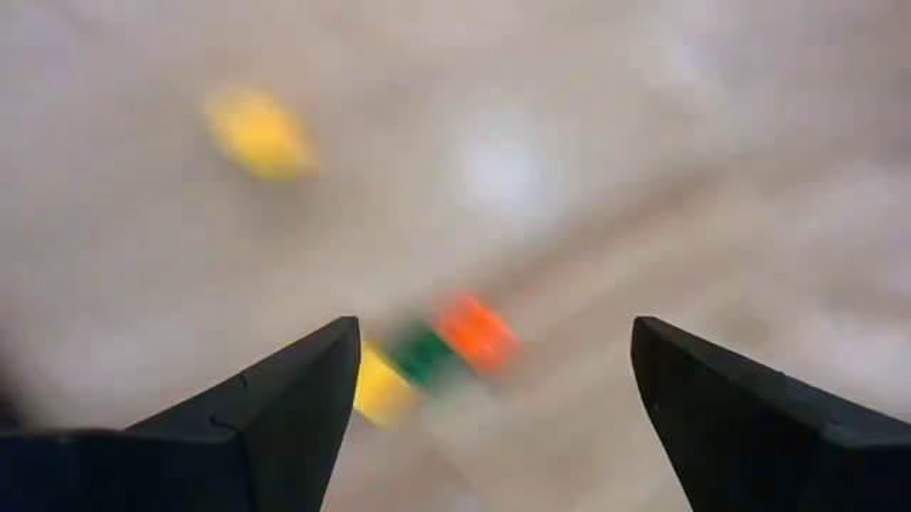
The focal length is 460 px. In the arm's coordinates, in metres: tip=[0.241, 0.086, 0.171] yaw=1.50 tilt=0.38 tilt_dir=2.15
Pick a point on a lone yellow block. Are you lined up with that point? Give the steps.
Lone yellow block: at (259, 134)
Where the gripper would land: (385, 255)
Error right in the picture: about -0.069 m
Error up in the picture: about 0.070 m
Picture right, in the arm's axes = (cos(yaw), sin(yaw)) = (cos(1.50), sin(1.50)) = (0.071, 0.997)
Picture up, in the arm's axes = (-sin(yaw), cos(yaw)) = (-0.997, 0.071)
Move = error right * picture right + error up * picture up = -0.069 * (0.071, 0.997) + 0.070 * (-0.997, 0.071) = (-0.075, -0.064) m
New position = tip + move = (0.241, 0.086) + (-0.075, -0.064) = (0.166, 0.022) m
Distance to move = sqrt((-0.075)^2 + (-0.064)^2) = 0.099 m
Lined up (within 0.02 m)? 0.099 >= 0.02, so no
